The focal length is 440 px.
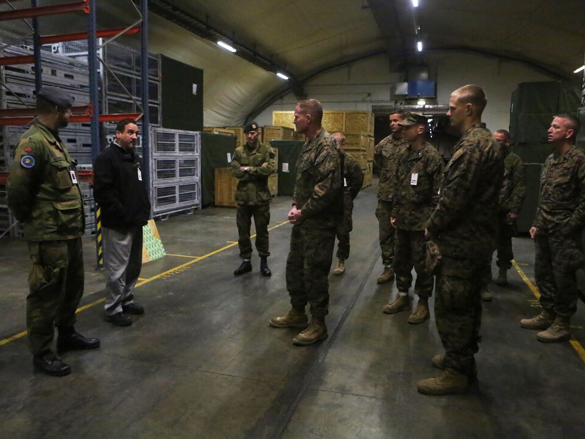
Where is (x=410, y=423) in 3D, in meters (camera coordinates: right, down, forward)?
(0.70, 1.21, 2.59)

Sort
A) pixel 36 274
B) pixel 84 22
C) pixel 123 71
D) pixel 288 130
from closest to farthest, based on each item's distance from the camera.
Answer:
pixel 36 274, pixel 123 71, pixel 84 22, pixel 288 130

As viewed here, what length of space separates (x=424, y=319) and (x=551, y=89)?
22.1 ft

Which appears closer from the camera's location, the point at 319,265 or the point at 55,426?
the point at 55,426

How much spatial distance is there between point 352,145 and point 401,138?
973 centimetres

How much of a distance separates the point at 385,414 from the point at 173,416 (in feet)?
4.22

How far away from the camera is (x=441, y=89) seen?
22.2m

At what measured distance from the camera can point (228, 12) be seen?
13.9 m

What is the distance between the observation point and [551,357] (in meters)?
3.50

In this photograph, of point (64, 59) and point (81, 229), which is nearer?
point (81, 229)

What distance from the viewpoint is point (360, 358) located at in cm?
343

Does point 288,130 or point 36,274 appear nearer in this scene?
point 36,274

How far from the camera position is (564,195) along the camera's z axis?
3.74 meters

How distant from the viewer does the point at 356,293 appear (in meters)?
5.11

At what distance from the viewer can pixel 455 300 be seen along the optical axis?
2807 millimetres

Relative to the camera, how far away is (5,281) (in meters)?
5.24

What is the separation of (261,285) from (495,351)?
2.67m

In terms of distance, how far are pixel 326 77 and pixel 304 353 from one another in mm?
21898

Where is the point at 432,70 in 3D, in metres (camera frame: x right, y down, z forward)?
(7.09, -7.52, 22.02)

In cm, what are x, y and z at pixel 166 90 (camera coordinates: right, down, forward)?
(-301, -306, 1037)

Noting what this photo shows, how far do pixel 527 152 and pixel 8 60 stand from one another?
9.26m

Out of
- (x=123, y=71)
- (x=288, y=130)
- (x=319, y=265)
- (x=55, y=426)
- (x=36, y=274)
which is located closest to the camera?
(x=55, y=426)

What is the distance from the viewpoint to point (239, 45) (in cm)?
1581
